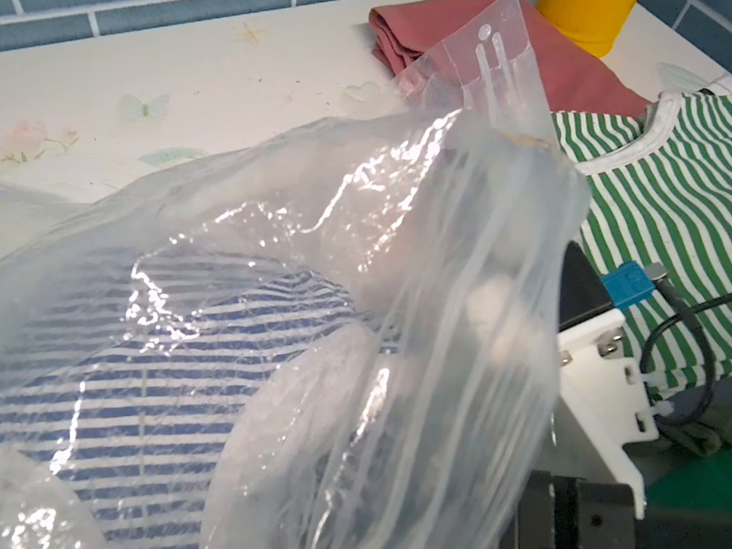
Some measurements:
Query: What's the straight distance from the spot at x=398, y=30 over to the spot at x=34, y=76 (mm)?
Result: 318 millimetres
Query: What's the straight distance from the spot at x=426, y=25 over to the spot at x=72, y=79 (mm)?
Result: 316 millimetres
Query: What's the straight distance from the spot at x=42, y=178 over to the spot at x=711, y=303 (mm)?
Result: 434 millimetres
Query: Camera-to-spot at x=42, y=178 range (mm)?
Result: 341 millimetres
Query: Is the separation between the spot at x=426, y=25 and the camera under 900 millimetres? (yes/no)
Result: yes
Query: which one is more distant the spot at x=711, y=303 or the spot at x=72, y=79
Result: the spot at x=72, y=79
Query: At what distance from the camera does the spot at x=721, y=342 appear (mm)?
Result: 277 millimetres
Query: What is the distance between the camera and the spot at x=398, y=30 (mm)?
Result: 466 millimetres
